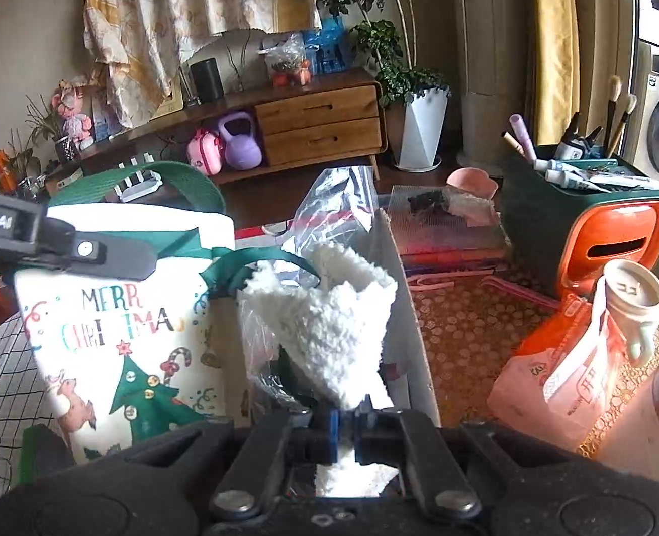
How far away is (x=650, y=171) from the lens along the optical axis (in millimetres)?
1177

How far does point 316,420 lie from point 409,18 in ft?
5.508

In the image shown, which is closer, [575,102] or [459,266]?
[459,266]

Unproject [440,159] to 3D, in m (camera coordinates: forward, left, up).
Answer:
(1.673, -0.517, 0.524)

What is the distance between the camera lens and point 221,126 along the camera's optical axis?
1.488 m

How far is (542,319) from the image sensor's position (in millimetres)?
359

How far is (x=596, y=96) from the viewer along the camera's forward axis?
41.01 inches

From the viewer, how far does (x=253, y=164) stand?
5.097ft

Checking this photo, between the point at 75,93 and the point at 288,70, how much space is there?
110.8 cm

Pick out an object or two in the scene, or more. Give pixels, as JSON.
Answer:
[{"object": "fluffy white cloth", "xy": [330, 324]}]

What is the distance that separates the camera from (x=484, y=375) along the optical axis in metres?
0.323

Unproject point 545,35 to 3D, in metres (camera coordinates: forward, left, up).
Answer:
(0.965, -0.731, 0.842)

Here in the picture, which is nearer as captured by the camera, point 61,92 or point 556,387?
point 556,387

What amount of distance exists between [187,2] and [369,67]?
2.894ft

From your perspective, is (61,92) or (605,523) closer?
(605,523)

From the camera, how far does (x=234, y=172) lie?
62.51 inches

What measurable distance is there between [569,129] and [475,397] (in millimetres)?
302

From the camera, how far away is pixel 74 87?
4.594ft
